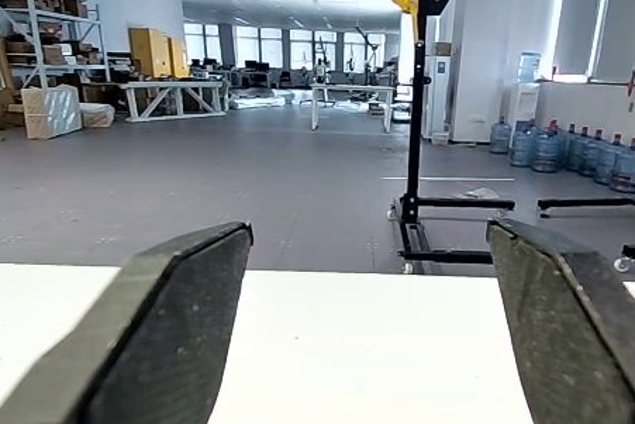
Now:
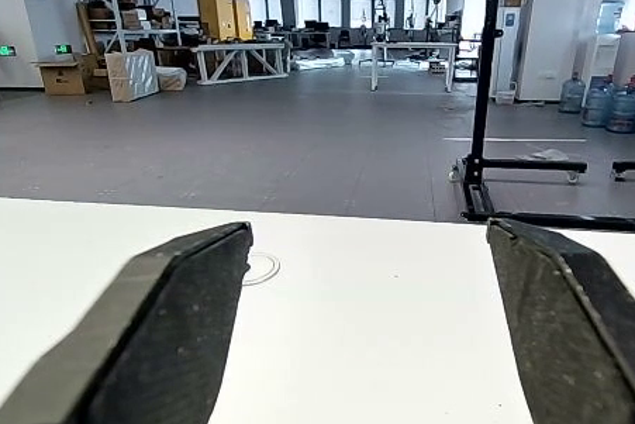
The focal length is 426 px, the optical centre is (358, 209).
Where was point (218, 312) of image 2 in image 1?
on the gripper
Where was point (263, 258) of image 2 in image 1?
hidden
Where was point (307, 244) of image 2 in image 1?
hidden
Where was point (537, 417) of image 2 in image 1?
on the gripper
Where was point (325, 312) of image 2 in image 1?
hidden
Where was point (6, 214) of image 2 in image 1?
out of view
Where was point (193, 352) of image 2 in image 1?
on the gripper
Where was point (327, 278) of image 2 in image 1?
hidden
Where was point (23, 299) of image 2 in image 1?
out of view
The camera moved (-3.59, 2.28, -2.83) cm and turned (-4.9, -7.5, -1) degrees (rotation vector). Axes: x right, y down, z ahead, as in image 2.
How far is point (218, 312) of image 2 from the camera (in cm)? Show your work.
In image 1: it moves with the camera, so can't triangulate
Estimated depth ≈ 8.4 cm
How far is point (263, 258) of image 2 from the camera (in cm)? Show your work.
In image 1: hidden, so can't triangulate
Estimated depth ≈ 42.2 cm
